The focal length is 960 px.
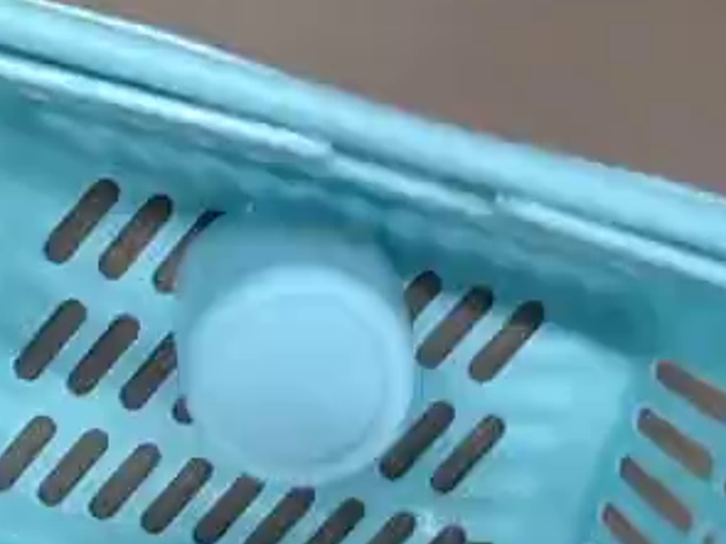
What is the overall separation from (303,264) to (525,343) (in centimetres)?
11.9

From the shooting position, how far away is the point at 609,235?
0.550 feet

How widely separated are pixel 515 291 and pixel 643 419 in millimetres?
57

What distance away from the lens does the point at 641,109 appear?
0.318 metres

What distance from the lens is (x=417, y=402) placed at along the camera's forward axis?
325mm

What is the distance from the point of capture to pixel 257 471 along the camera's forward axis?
23.5cm

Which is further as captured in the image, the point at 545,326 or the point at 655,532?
the point at 545,326

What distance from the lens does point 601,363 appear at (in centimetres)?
32.6

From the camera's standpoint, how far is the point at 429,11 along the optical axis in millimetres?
305

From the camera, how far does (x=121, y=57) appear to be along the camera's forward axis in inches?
5.95

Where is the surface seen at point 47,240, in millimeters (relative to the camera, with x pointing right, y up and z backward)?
(-102, 10, -301)

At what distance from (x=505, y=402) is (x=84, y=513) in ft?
0.487

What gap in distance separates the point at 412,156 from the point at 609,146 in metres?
0.175

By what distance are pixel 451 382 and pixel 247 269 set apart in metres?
0.115

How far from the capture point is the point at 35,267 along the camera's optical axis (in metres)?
0.302

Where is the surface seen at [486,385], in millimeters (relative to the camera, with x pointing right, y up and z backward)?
(41, -38, -326)

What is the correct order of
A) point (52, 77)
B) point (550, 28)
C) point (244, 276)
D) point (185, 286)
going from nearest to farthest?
point (52, 77), point (244, 276), point (185, 286), point (550, 28)

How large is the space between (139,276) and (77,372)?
0.128 ft

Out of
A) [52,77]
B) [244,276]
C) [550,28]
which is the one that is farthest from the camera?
[550,28]

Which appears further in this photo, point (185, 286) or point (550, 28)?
point (550, 28)

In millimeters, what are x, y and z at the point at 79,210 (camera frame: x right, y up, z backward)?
(-91, 20, -300)

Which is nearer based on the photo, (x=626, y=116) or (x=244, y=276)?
(x=244, y=276)

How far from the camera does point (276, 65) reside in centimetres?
30.2
